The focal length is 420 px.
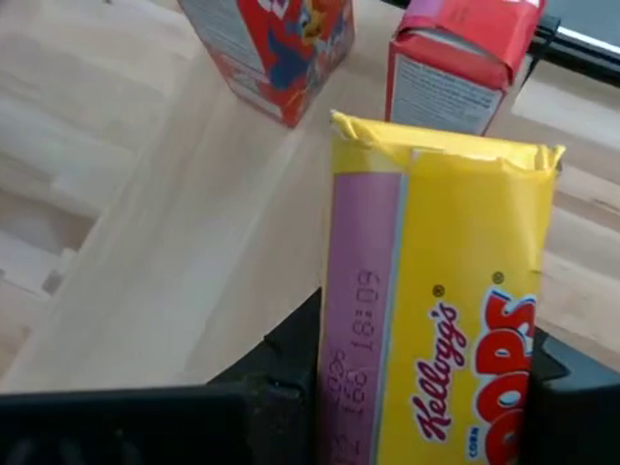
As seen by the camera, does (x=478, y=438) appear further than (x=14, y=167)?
No

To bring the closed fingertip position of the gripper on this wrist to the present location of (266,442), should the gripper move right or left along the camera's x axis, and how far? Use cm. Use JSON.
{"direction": "left", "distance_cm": 2.8}

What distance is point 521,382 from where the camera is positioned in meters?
0.062

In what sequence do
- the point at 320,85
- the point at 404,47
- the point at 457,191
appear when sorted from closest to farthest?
the point at 457,191 < the point at 404,47 < the point at 320,85

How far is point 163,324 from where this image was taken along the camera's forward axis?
0.241 m

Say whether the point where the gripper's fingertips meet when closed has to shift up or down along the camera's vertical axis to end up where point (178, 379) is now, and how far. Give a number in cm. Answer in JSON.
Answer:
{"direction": "down", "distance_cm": 6.0}

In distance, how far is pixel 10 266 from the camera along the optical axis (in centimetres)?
42.9

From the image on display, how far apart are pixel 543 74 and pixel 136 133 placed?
41.0cm

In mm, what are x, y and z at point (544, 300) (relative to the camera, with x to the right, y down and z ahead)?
(208, 60, 351)

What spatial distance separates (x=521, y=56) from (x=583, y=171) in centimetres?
31.7

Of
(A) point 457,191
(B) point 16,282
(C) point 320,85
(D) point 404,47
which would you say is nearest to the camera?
(A) point 457,191

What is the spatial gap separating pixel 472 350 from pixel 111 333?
0.230 m

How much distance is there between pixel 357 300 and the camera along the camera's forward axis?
0.208ft

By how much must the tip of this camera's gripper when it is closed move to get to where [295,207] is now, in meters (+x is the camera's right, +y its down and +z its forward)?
(-0.031, -0.033, 0.139)

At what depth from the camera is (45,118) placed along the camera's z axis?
1.507ft

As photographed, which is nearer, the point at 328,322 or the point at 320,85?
the point at 328,322

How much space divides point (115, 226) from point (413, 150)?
23.7 centimetres

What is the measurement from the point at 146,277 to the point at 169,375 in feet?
0.184

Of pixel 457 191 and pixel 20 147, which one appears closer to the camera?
pixel 457 191

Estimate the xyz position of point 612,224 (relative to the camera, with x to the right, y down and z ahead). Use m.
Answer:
(0.277, -0.008, 0.354)

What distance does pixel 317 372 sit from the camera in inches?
2.75

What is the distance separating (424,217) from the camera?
0.061 m

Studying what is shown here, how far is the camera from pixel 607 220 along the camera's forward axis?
35.6cm

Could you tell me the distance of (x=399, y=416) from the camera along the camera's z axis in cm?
6.3

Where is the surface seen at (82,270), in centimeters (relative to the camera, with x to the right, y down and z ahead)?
(-12.9, 2.2, 25.8)

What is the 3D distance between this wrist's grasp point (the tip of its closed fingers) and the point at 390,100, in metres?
0.087

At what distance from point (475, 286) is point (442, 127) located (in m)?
0.112
